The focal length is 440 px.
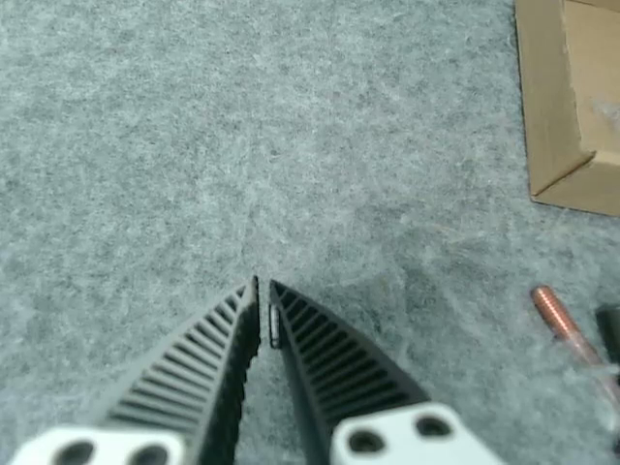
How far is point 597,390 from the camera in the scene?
165 mm

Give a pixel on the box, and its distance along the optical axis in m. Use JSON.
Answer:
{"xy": [568, 96], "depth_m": 0.186}

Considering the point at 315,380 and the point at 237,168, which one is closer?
the point at 315,380

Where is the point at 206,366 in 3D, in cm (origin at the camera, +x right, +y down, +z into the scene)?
(-2.2, 2.8, 9.2)

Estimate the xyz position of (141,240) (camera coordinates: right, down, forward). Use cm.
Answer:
(-6.5, 0.2, 17.0)

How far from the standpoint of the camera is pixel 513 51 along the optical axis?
0.235m

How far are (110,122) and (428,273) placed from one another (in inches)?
5.77

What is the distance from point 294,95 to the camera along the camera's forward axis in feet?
0.670

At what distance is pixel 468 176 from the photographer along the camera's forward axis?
0.648ft

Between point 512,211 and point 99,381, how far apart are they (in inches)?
6.97

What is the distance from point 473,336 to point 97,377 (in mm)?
138

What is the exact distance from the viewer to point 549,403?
0.533 ft

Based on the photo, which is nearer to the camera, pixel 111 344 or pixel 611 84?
pixel 111 344

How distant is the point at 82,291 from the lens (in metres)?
0.162

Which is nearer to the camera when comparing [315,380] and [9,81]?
[315,380]

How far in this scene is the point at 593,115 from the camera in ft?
0.711

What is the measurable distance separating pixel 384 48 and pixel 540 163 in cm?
9.4

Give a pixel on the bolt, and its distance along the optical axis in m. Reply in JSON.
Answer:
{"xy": [562, 325], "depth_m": 0.170}

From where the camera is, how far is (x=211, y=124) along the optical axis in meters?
0.190
